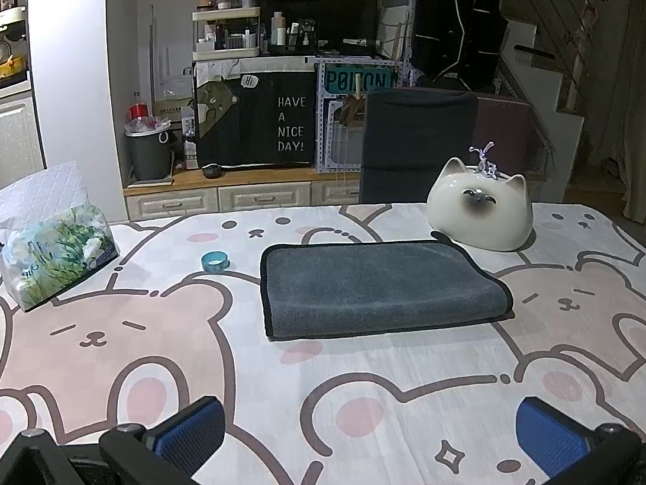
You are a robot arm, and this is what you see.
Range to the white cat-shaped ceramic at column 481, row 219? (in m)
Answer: 0.658 meters.
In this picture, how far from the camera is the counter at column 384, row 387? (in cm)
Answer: 43.9 centimeters.
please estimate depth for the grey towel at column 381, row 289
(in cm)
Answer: 55.6 centimeters.
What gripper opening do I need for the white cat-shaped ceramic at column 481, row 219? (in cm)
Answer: 11.5 centimeters.
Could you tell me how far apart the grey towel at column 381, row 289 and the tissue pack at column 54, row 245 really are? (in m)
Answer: 0.461 meters.
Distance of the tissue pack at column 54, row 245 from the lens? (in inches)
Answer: 19.6 inches.
